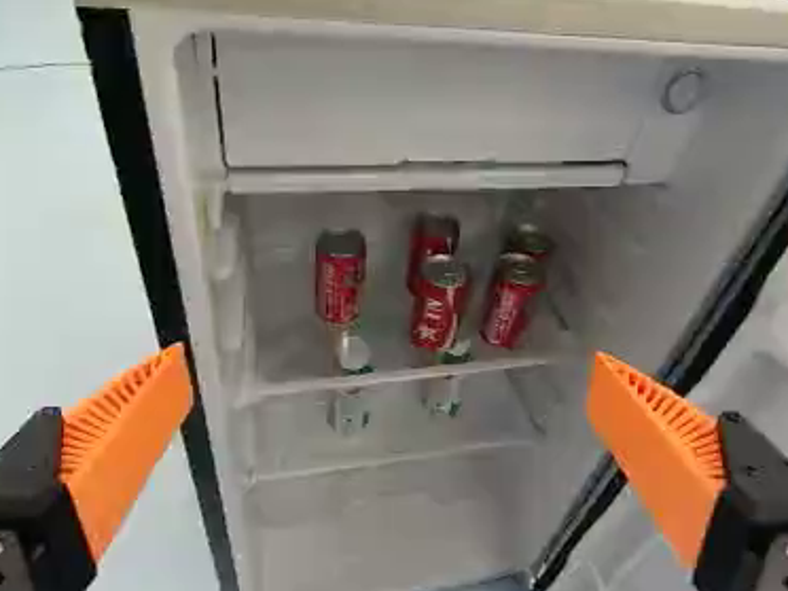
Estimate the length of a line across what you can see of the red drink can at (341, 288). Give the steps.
Actual size ~ 11.2 cm
Endpoints: (341, 231), (341, 325)
Size in the image = 325 - 231 = 94 px
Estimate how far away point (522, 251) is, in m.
0.589
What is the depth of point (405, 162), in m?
0.401
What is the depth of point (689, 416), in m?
0.143
